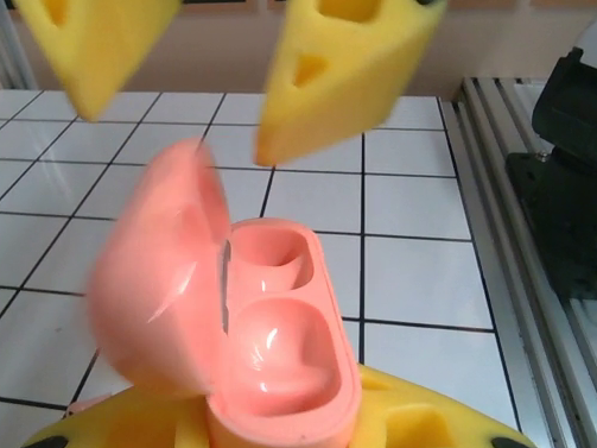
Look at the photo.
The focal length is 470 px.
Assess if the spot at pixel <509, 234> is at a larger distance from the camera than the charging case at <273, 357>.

yes

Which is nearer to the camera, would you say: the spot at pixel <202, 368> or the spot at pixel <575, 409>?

the spot at pixel <202, 368>

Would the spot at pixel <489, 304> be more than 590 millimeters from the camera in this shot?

no

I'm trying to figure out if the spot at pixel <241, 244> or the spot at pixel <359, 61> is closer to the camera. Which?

the spot at pixel <359, 61>

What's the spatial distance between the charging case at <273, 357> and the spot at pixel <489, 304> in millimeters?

351 millimeters

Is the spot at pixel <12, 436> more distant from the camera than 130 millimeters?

yes

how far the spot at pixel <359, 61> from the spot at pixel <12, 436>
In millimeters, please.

347 millimeters

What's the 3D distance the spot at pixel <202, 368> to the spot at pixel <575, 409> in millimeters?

344 millimeters

